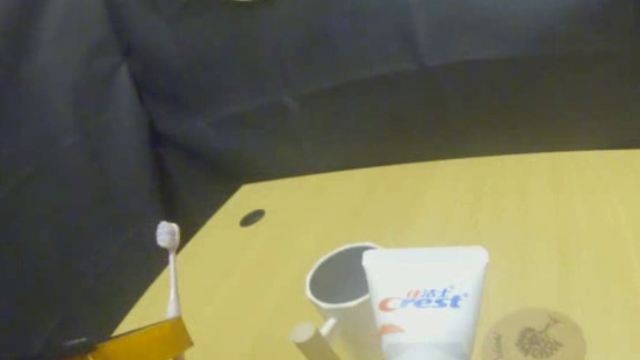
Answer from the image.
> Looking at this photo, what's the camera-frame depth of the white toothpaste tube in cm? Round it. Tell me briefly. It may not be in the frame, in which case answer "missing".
Depth: 10 cm.
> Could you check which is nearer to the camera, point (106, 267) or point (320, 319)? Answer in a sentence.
That's point (320, 319).
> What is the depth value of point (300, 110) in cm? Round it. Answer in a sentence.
It's about 81 cm away.
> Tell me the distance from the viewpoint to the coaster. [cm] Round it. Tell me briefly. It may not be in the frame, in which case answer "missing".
Looks like 24 cm.
